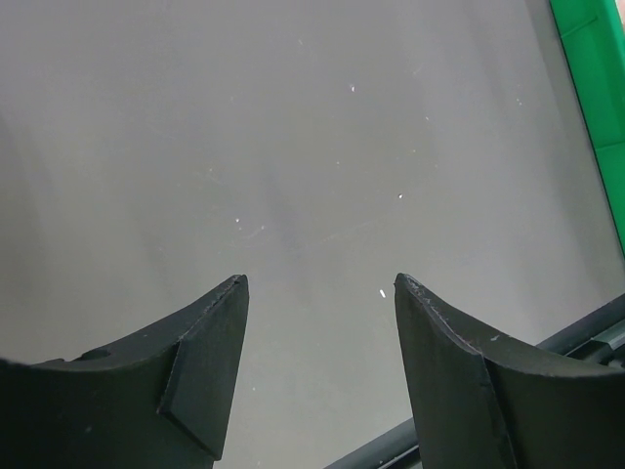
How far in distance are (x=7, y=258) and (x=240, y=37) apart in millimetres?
243

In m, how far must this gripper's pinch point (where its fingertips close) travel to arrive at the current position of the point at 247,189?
0.183

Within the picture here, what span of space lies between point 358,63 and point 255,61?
9.3cm

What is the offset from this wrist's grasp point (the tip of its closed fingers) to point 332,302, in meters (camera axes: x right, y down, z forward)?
(0.012, 0.039, 0.182)

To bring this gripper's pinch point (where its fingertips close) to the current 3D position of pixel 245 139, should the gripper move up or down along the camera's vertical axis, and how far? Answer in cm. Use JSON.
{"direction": "up", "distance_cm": 9.8}

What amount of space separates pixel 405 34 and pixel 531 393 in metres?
0.372

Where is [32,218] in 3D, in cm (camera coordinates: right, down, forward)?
(-20.5, -1.2, 27.2)

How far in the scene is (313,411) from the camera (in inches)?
12.80

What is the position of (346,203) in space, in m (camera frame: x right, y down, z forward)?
(0.025, -0.028, 0.336)

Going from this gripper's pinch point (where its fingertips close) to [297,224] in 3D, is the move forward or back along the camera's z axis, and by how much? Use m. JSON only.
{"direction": "forward", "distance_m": 0.175}

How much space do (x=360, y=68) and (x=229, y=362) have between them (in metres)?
0.300

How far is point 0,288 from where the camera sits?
0.871 ft

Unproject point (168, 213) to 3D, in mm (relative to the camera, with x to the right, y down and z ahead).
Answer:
(-116, -17, 297)

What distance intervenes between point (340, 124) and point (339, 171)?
4.2 cm

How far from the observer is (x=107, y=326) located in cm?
28.4

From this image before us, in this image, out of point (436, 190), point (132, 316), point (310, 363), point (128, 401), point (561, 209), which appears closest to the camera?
point (128, 401)

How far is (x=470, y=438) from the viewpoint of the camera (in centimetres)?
7.4

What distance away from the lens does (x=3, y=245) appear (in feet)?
0.874

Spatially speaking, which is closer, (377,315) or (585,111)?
(377,315)

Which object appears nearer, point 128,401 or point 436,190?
point 128,401

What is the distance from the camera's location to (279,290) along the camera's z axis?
0.319 meters

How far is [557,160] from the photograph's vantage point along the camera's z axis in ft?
1.311

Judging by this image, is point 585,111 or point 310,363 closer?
point 310,363

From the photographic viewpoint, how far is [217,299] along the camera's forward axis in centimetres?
11.4

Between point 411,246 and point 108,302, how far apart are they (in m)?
0.256

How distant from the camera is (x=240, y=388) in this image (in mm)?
309

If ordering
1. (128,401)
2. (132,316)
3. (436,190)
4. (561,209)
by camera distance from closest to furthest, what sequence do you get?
(128,401) → (132,316) → (436,190) → (561,209)
